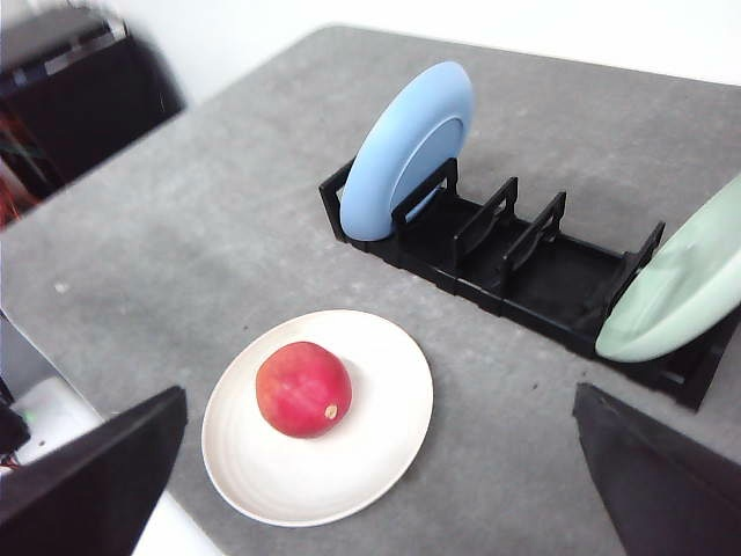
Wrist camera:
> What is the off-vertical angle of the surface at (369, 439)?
88 degrees.
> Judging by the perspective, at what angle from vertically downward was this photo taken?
44 degrees.
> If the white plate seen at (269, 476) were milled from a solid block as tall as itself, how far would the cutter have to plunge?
1.6 centimetres.
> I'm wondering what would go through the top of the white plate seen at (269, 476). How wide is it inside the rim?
18.9 centimetres.
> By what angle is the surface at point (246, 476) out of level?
21 degrees.
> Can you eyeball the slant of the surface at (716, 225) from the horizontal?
64 degrees.
